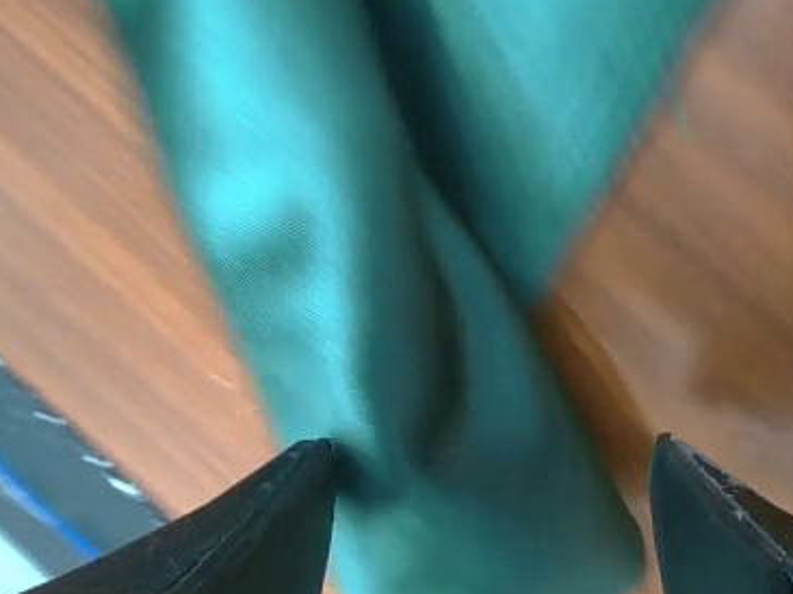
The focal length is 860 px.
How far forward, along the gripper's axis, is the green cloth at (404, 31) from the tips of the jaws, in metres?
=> It's 0.055 metres.
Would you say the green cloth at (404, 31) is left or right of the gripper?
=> From what I can see, left.
